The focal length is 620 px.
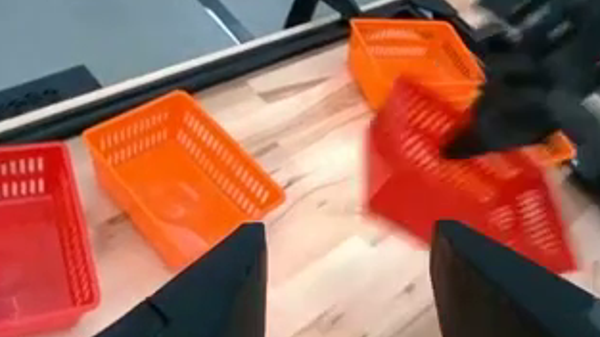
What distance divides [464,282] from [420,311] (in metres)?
0.527

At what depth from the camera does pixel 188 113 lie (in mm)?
599

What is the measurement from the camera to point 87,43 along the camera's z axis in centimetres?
192.4

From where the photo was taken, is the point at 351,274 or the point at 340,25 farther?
the point at 340,25

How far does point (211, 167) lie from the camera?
0.601 meters

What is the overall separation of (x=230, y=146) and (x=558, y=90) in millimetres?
291

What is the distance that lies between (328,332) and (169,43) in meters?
1.659

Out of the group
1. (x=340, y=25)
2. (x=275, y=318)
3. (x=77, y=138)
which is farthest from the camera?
(x=340, y=25)

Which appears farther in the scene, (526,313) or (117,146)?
(117,146)

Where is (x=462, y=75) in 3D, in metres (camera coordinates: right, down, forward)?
(0.209, -0.120, 0.797)

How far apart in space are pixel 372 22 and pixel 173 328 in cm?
73.6

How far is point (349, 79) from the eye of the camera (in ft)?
2.549

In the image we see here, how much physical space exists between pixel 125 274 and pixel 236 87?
267mm

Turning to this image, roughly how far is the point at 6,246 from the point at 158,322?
0.493m

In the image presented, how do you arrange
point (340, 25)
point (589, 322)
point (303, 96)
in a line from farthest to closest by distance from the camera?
1. point (340, 25)
2. point (303, 96)
3. point (589, 322)

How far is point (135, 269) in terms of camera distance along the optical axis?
1.745 ft

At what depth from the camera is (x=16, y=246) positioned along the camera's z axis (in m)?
0.508

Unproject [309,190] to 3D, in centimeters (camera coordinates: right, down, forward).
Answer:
(0.9, 2.2, 64.5)

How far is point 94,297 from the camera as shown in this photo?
0.444m

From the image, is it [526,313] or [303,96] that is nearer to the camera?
[526,313]

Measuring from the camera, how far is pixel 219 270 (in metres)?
0.085

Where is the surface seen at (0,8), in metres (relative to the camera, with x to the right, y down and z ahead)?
(-0.937, -0.501, 1.902)

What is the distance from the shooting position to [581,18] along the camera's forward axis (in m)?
0.394
